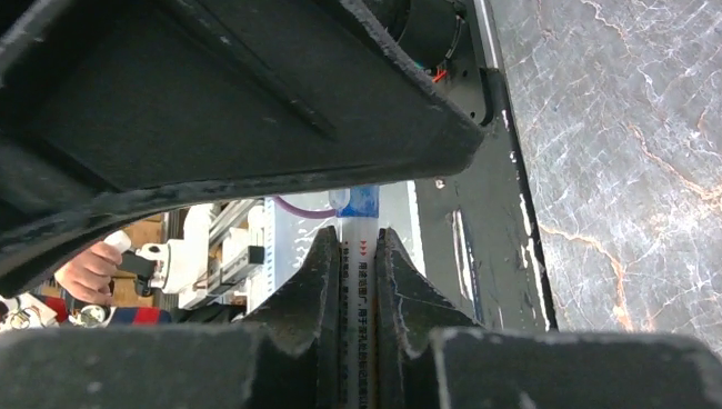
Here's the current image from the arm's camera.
[request] I need to know which of the spot at 605,107 and the spot at 306,146 is farther from the camera.
[reply] The spot at 605,107
[request] Is the spot at 619,165 nearer the camera than the spot at 78,279, or is it the reverse?
[reply] The spot at 619,165
[request] How far from the camera would you say the spot at 236,60 is? [cm]
[reply] 9.2 cm
[request] distance camera the spot at 573,91
[cm]
[reply] 31.4 cm
[request] please estimate depth for the spot at 226,100
[cm]
[reply] 9.5 cm
